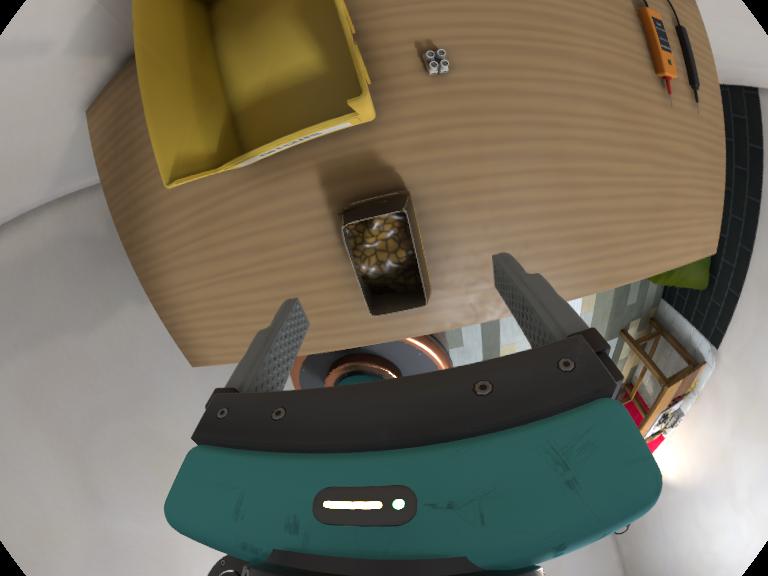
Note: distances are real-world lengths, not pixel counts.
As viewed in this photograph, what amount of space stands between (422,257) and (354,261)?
67 millimetres

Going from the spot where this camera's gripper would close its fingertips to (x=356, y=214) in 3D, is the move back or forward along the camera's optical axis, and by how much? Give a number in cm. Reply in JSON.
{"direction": "forward", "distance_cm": 8.0}

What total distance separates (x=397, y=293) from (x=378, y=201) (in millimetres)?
111

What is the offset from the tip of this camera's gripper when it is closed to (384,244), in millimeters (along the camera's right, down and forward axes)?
(-6, -45, 121)

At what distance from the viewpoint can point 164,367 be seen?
0.689 meters

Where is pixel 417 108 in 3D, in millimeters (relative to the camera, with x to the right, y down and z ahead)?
(32, -169, 222)

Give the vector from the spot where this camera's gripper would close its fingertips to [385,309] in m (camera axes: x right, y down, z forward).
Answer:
(-0.005, 0.020, 0.127)

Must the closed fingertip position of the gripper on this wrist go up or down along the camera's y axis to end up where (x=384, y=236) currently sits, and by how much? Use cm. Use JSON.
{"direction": "up", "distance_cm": 5.2}

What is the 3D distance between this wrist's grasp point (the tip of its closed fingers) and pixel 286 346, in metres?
0.065

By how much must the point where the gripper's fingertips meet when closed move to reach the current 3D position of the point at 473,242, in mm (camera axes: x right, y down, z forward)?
(90, -51, 132)

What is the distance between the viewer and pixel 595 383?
0.045 m

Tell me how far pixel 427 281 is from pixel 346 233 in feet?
0.302

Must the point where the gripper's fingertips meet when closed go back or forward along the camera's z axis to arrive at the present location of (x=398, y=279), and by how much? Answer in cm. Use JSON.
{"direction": "forward", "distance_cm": 13.9}

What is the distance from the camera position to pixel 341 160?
249 mm

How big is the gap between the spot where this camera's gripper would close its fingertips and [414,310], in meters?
0.180

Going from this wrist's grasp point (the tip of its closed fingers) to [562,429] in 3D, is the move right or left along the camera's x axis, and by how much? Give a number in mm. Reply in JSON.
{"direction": "right", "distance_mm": 27}

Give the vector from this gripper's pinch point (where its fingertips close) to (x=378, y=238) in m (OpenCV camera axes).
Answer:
(-0.012, -0.051, 0.117)

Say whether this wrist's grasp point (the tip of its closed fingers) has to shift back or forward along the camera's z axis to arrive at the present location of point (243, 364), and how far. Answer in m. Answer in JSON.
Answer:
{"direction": "back", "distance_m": 0.045}

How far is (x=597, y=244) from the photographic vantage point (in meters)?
0.274

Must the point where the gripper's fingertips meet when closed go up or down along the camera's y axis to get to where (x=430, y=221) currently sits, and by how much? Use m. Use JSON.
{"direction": "up", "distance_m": 0.070}
